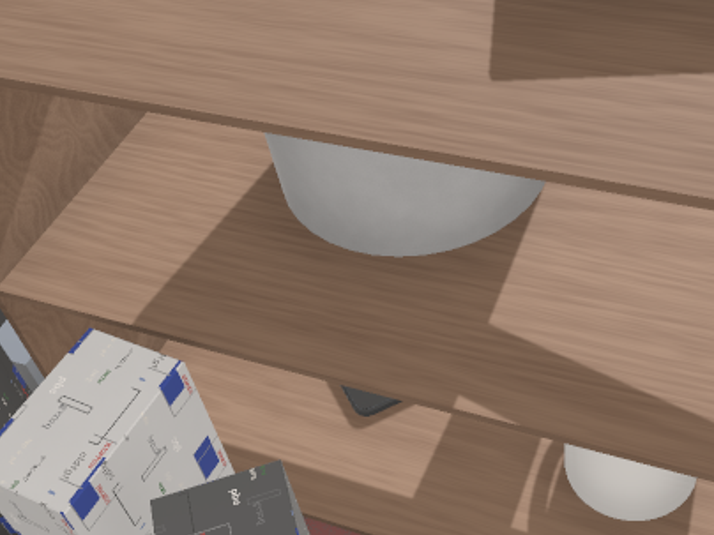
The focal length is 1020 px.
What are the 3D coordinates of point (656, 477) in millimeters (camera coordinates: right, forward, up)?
(172, 576, -120)

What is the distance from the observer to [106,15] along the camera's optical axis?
47.0 cm

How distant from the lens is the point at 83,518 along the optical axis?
495mm

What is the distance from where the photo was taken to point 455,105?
0.387 meters

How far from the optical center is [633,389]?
48.1 centimetres

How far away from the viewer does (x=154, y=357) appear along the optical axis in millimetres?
538

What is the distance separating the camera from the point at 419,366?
51.2 cm

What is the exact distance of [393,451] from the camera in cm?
67.4

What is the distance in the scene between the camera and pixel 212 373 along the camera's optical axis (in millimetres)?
745

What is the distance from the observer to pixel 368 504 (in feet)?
2.132

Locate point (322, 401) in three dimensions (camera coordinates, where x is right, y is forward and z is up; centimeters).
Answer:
(-2.3, 71.1, -9.3)
